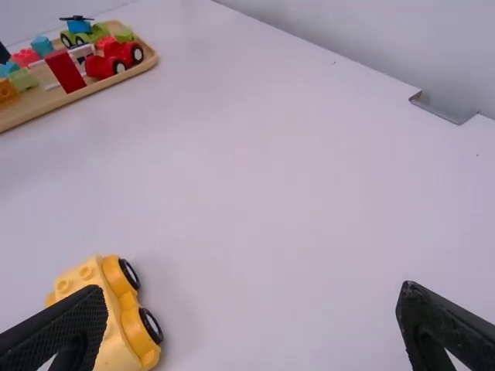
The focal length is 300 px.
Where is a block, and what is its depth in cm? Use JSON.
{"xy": [59, 61], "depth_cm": 41.9}
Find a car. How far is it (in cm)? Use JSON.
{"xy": [121, 56], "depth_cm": 47.8}
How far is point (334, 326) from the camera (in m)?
0.203
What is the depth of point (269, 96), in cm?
39.2
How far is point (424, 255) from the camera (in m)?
0.226
